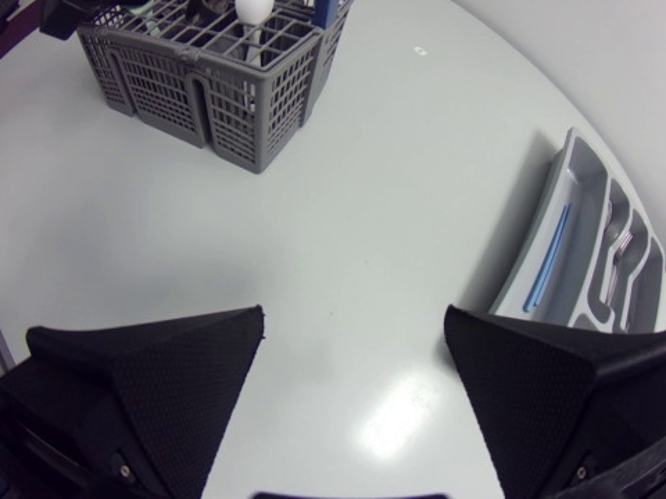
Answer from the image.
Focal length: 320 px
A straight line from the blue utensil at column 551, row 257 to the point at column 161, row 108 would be 42 centimetres long.
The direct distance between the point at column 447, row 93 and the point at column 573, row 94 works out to 36 centimetres.
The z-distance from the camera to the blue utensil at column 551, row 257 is 30 centimetres.
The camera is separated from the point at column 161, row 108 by 22 centimetres.
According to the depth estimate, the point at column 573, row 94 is 44 centimetres from the camera.
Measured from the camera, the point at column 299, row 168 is 27 centimetres away.
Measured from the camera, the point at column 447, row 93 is 35 centimetres away.
